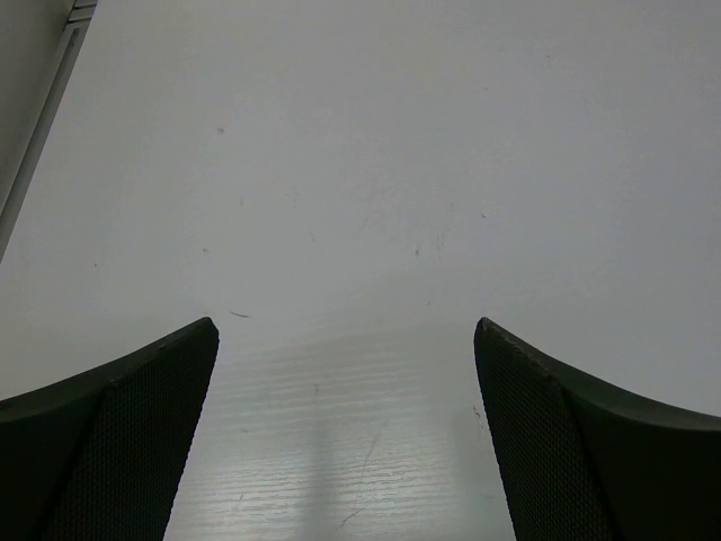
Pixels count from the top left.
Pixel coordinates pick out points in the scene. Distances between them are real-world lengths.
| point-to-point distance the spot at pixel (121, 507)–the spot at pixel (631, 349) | 23.4 cm. |
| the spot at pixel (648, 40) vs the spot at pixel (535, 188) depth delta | 6.0 cm. |
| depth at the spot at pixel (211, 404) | 23.8 cm. |
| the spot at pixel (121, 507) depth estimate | 8.9 cm. |
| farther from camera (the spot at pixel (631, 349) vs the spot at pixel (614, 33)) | The spot at pixel (614, 33). |
